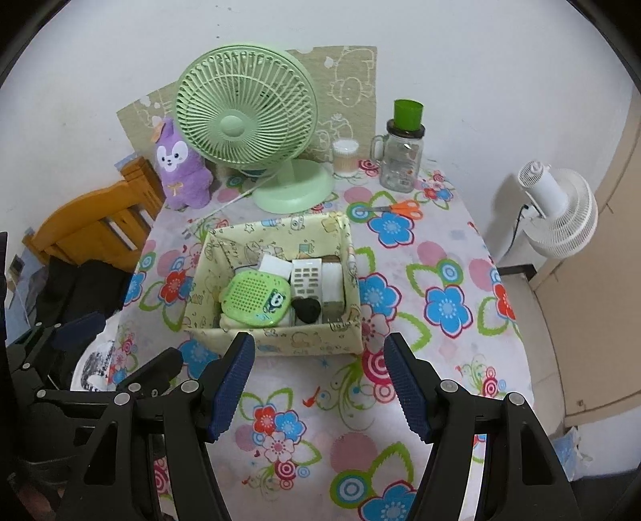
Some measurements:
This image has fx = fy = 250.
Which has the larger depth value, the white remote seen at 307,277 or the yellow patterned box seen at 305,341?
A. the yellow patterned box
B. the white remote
B.
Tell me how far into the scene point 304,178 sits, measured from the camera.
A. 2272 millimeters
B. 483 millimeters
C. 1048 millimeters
B.
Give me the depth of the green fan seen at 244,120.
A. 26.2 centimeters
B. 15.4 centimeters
A.
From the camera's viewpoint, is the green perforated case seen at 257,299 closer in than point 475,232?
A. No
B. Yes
B.
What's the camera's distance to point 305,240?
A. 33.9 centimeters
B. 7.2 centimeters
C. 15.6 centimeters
A.
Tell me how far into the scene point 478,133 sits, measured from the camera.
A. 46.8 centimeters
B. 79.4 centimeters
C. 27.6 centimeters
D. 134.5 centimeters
A.
